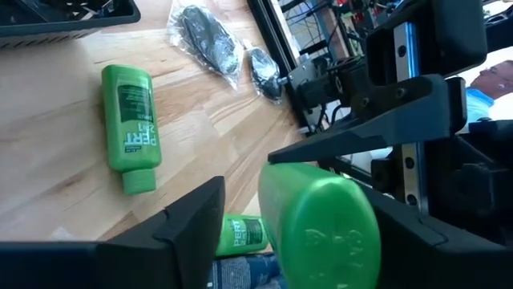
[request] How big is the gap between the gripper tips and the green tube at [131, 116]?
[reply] 14.3 cm
